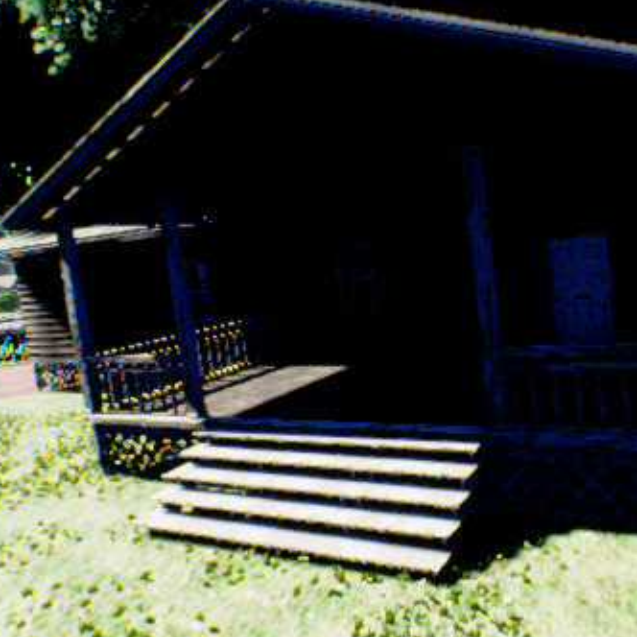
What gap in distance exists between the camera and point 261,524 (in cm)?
791

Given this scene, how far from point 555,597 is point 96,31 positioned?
1878 centimetres

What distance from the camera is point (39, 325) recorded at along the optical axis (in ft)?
69.5

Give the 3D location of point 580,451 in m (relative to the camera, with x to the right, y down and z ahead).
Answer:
(3.01, 1.53, 6.61)

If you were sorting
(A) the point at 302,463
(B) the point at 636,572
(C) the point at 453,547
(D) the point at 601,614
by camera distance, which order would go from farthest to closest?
(A) the point at 302,463, (C) the point at 453,547, (B) the point at 636,572, (D) the point at 601,614

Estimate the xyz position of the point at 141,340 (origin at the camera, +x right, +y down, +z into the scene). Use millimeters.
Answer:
(-4714, 601, 18503)

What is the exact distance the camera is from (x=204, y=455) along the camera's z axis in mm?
9132

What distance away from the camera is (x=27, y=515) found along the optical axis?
10.3 metres

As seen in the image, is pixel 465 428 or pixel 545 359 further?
pixel 545 359

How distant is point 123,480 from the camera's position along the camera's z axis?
36.8 feet

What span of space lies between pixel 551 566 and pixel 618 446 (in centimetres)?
144

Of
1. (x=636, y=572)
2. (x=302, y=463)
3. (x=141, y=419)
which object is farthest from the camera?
(x=141, y=419)

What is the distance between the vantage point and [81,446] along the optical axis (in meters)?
13.7

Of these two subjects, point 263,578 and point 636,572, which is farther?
point 263,578

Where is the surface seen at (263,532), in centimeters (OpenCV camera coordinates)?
(-56, 256, 768)

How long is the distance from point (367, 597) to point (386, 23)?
19.6 feet

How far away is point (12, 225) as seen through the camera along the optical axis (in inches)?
439

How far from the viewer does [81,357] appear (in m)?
11.6

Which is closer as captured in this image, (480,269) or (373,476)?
(480,269)

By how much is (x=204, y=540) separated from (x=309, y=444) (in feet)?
5.90

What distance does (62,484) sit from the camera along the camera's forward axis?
1150 cm

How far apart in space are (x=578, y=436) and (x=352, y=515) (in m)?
2.74

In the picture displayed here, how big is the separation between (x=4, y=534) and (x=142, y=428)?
230cm
